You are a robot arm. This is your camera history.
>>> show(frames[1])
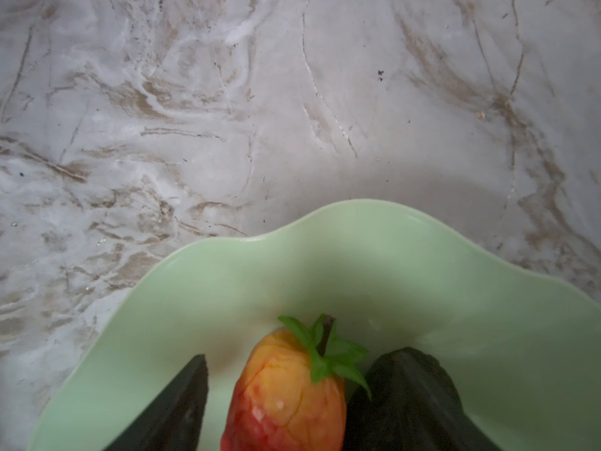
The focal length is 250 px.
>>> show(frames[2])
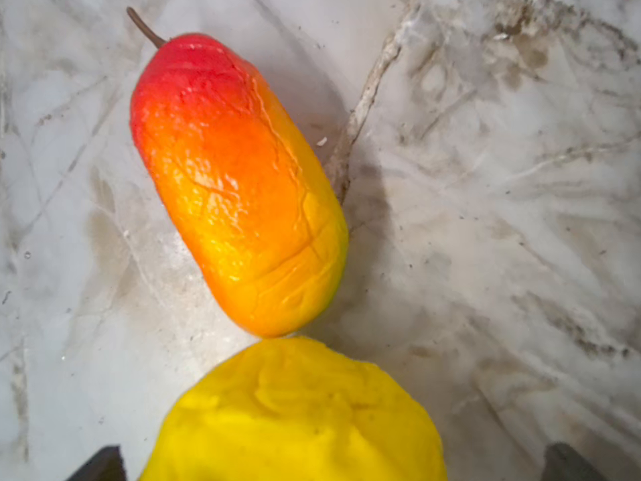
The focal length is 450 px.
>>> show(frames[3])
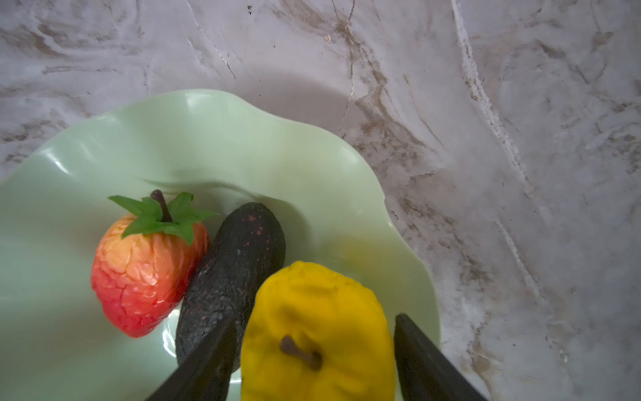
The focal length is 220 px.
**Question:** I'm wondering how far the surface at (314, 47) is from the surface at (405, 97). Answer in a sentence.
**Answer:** It's about 3.1 inches.

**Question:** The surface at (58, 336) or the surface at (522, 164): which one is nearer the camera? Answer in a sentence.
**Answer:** The surface at (58, 336) is in front.

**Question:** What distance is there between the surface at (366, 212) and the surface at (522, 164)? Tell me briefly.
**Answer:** 6.0 inches or so.

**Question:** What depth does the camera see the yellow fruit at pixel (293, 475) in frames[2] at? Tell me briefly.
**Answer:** Approximately 3.0 inches.

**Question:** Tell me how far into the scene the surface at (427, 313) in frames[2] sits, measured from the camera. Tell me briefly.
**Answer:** Somewhere near 5.3 inches.

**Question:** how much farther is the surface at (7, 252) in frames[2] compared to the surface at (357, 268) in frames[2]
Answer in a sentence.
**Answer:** It's 0.9 inches deeper.

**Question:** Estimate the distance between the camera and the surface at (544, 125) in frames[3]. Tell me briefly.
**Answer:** Approximately 6.9 inches.

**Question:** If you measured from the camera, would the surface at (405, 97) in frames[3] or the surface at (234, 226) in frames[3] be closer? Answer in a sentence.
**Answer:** The nearer one is the surface at (234, 226) in frames[3].

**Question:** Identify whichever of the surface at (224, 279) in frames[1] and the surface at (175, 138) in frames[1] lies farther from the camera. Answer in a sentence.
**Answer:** The surface at (175, 138) in frames[1] is further.

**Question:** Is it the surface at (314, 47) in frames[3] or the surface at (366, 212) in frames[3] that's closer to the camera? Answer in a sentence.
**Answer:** The surface at (366, 212) in frames[3] is closest.

